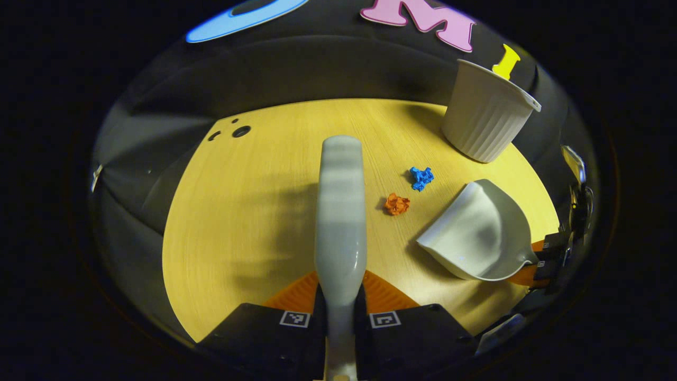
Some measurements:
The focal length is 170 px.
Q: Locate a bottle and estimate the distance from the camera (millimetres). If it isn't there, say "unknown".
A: unknown
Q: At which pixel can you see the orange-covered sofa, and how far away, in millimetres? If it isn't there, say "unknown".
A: unknown
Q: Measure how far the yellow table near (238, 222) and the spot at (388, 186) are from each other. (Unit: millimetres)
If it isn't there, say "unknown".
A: 227
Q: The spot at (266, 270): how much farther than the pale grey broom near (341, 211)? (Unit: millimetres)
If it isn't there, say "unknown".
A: 64
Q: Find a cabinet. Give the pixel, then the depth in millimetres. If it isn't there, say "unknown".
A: unknown
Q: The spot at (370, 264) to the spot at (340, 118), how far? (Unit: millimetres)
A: 329
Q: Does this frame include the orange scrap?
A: yes
